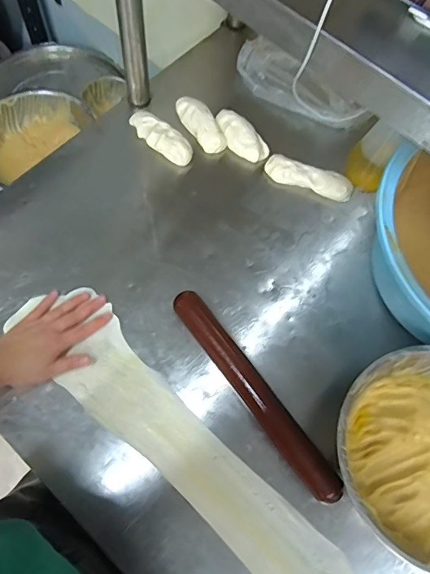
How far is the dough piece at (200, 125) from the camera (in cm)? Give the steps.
Edge pixels: (180, 97), (223, 150)
True size ≈ 11.4 cm
Size in pixels = √((223 - 180)² + (150 - 97)²) = 68 px
Focal length ≈ 430 px
Distance = focal length · true size / size in pixels = 430 · 11.4 / 68 = 72.1 cm
